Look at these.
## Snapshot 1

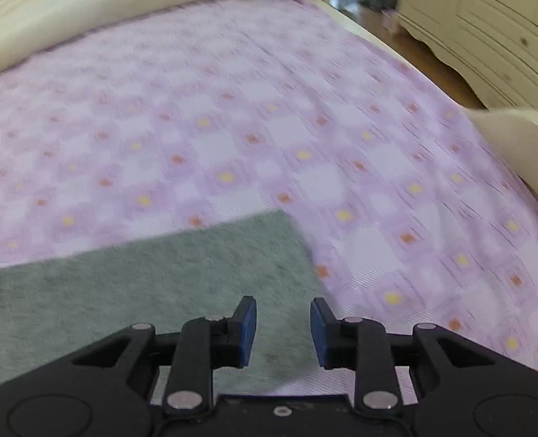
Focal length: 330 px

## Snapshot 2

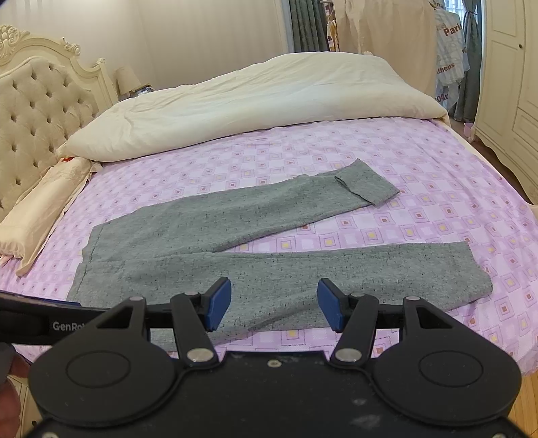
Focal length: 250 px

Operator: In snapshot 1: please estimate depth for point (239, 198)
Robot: About 305 mm.
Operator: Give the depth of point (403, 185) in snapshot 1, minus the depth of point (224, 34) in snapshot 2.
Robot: -1844 mm.
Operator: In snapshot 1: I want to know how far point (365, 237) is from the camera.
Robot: About 278 mm.
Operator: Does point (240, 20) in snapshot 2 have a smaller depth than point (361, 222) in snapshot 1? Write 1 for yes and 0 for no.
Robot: 0
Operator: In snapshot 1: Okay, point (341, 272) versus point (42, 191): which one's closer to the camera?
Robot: Point (341, 272).
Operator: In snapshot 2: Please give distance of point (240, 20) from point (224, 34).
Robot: About 236 mm.
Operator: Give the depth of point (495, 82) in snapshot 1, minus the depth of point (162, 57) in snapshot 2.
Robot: -1108 mm.
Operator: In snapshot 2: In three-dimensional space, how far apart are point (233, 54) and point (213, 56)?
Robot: About 222 mm.
